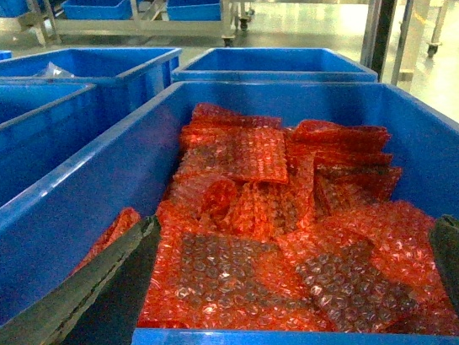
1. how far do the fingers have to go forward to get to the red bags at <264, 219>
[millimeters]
178 mm
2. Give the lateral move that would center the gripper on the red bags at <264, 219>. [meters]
0.010 m to the left
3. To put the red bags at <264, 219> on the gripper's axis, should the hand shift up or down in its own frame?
down
